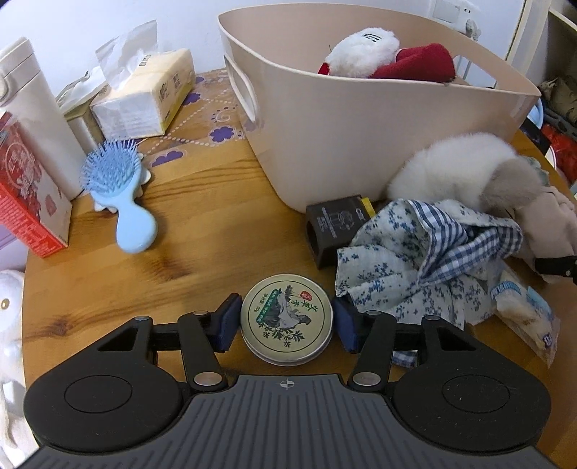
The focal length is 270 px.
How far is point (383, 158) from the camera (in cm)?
14.6
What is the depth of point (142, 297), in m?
0.171
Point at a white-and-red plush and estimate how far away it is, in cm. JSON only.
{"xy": [369, 49], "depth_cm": 12.8}
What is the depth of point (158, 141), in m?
0.257
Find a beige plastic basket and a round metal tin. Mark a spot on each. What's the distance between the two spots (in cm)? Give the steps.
Beige plastic basket: pixel (325, 137), depth ≈ 12.5 cm
Round metal tin: pixel (287, 311), depth ≈ 12.5 cm
Difference across the image ≈ 8.6 cm
Depth difference = 12.5 - 12.5 = 0.0 cm
Straight-line distance = √(difference across the image² + depth difference²) = √(8.6² + 0.0²) = 8.6 cm
